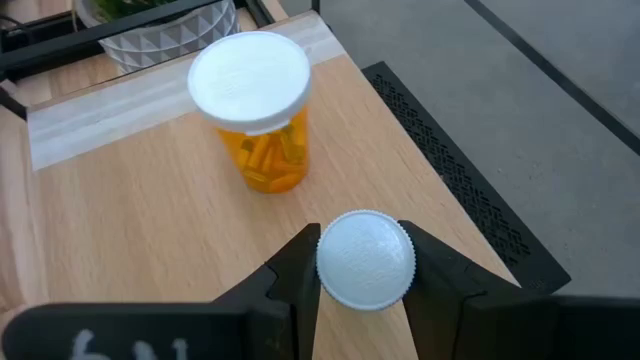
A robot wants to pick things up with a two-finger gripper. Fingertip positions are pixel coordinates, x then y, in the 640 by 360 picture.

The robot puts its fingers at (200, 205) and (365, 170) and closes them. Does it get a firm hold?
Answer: No

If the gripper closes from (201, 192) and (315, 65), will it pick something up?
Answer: Yes

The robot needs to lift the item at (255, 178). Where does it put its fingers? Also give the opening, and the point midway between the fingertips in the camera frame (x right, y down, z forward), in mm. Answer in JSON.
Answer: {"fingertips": [[188, 142], [335, 101]], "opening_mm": 66, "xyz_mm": [-27, -25, 141]}

